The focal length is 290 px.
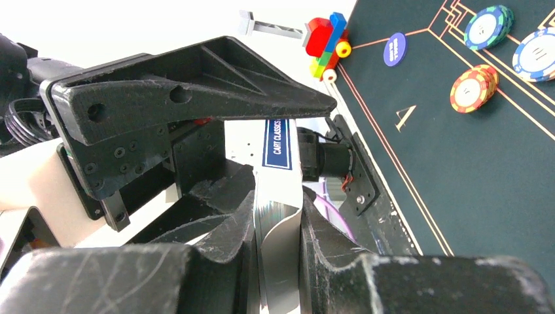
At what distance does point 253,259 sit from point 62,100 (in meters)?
0.09

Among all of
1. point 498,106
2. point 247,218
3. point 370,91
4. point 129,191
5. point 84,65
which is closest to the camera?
point 247,218

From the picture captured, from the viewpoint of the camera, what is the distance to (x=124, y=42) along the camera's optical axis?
22.67 inches

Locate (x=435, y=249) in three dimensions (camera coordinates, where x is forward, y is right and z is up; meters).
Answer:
(0.341, 0.185, -0.107)

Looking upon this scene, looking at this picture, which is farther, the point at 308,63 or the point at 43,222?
the point at 308,63

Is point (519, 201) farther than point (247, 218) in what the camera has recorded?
Yes

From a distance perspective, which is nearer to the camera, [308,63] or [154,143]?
[154,143]

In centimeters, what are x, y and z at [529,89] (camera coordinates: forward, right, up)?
(25.3, 22.2, 6.4)

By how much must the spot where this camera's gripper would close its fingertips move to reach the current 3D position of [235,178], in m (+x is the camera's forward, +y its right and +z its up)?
(0.058, -0.032, 0.014)

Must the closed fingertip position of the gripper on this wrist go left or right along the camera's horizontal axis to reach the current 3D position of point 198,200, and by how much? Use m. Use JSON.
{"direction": "left", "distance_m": 0.054}

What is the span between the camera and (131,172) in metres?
0.15

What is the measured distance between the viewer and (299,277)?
0.11m

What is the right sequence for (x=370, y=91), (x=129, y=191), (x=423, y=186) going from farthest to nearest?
(x=370, y=91) > (x=423, y=186) > (x=129, y=191)

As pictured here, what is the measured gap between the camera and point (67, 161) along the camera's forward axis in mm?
136

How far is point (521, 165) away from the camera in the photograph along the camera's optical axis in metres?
0.26

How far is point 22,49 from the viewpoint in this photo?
162 millimetres

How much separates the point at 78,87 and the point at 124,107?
0.02 metres

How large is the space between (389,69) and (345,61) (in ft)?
0.47

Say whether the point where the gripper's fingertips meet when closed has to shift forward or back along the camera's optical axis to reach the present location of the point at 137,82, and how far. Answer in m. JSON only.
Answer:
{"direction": "back", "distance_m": 0.034}

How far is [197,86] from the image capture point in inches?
5.03

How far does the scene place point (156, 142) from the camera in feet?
0.52

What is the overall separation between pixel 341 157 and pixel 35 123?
0.41 m

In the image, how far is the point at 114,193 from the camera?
154 mm

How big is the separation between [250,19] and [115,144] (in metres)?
0.42

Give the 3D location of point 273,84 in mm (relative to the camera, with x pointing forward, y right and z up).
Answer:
(160, -5, 43)

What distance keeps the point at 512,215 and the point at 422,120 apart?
6.05 inches

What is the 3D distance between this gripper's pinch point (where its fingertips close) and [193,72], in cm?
8.8
